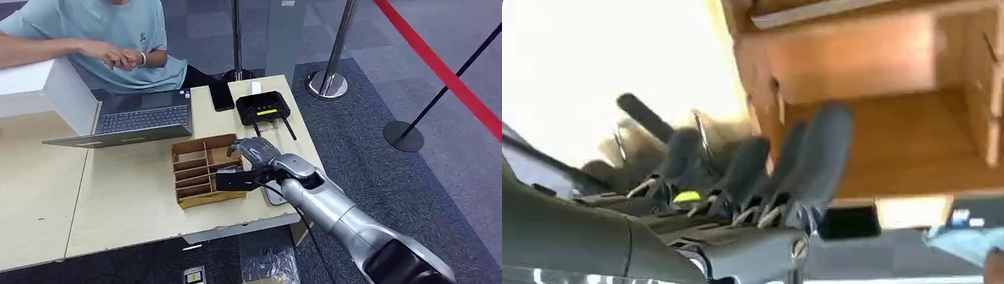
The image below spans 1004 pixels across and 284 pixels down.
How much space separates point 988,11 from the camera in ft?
0.55

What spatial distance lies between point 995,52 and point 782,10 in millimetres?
89

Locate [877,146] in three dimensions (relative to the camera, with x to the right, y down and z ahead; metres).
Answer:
(0.065, 0.002, 0.223)

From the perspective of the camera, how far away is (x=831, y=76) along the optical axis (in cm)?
23.6

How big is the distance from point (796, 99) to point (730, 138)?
16.1cm

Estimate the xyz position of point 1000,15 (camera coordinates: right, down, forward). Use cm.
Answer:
(9.3, -4.7, 15.7)

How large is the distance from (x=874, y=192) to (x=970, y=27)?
0.290 ft

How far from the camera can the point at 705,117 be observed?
1.280ft

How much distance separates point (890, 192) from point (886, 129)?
0.124 ft

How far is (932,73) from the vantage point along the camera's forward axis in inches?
8.93

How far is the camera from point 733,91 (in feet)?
1.18

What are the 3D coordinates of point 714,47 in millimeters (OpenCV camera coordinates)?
(-28, -71, 321)

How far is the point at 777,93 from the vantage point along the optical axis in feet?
0.80

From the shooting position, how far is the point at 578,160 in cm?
46.4

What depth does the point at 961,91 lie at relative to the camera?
0.741 feet

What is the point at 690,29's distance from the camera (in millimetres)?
308
